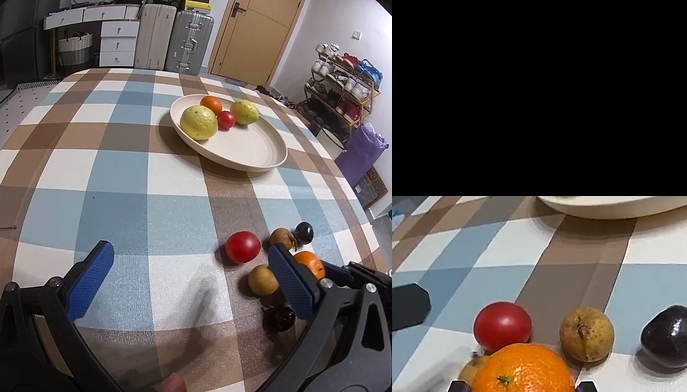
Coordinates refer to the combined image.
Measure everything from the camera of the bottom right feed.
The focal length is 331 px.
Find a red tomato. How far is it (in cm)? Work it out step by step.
Position in the image: (502, 323)
Edges: (473, 334), (529, 316)
Apparent size = √((529 - 473)² + (334 - 316)²) = 59 px
Physical size ≈ 3.0 cm
Distance from the camera = focal length × physical size / apparent size = 331 × 3.0 / 59 = 16.8 cm
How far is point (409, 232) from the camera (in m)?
0.395
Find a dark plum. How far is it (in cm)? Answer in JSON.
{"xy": [672, 338], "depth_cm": 11.4}
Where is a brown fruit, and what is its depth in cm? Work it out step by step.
Position in the image: (586, 334)
Edges: (559, 337), (614, 337)
Apparent size = 614 - 559 = 55 px
Physical size ≈ 2.4 cm
Distance from the camera = focal length × physical size / apparent size = 331 × 2.4 / 55 = 14.4 cm
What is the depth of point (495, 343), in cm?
16.0
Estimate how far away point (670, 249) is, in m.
0.168
